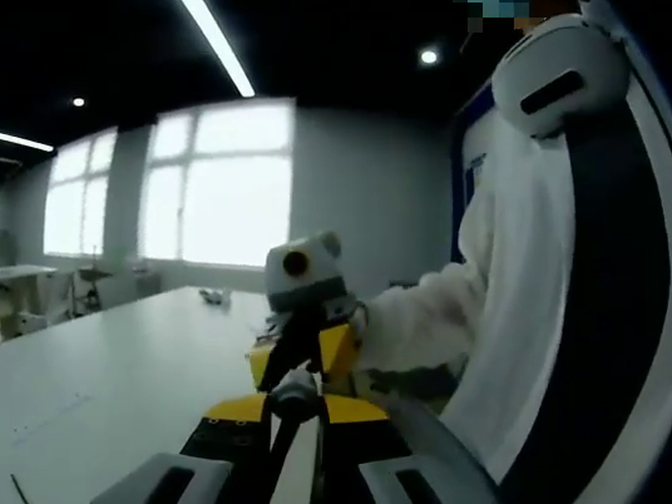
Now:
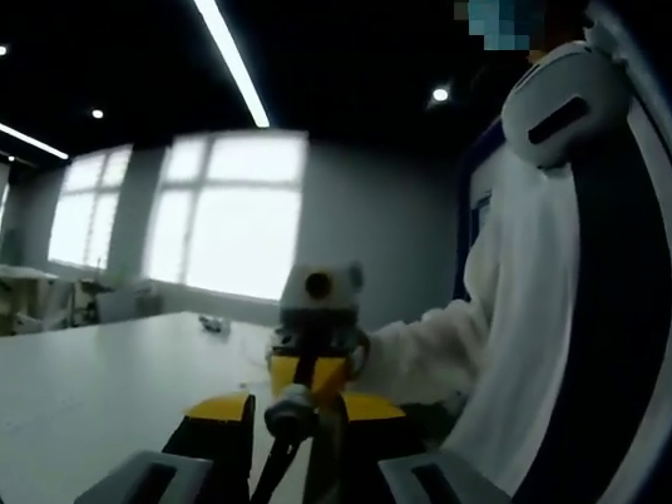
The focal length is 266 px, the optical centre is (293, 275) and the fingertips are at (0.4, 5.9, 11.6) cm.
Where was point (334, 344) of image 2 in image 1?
[331, 316]
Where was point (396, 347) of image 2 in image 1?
[396, 314]
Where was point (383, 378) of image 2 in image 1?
[385, 344]
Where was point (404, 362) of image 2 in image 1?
[405, 328]
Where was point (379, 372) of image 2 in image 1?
[381, 340]
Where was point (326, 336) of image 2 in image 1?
[320, 312]
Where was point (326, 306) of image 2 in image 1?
[308, 283]
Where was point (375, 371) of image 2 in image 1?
[377, 339]
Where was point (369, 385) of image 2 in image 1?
[373, 352]
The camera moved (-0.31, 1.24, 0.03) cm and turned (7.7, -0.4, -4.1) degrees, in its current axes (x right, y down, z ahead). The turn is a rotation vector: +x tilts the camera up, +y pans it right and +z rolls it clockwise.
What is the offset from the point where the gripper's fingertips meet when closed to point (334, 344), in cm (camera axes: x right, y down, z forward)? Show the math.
In image 1: (331, 316)
Lens distortion: too large to triangulate
Depth by eye ≈ 21.3 cm
Right of the camera ≈ 3.4 cm
Down from the camera ≈ 5.7 cm
Offset = (right, down, depth) - fingertips = (3.4, 5.7, 21.3) - (0.4, 5.9, 11.6) = (3.0, -0.2, 9.7) cm
Would closing now pinch that exact spot? no
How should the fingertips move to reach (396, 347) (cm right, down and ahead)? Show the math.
In image 1: (396, 314)
Lens distortion: too large to triangulate
Depth by eye ≈ 33.2 cm
Right of the camera ≈ 14.0 cm
Down from the camera ≈ 9.9 cm
Offset = (right, down, depth) - fingertips = (14.0, 9.9, 33.2) - (0.4, 5.9, 11.6) = (13.6, 4.0, 21.6) cm
Would closing now pinch that exact spot? no
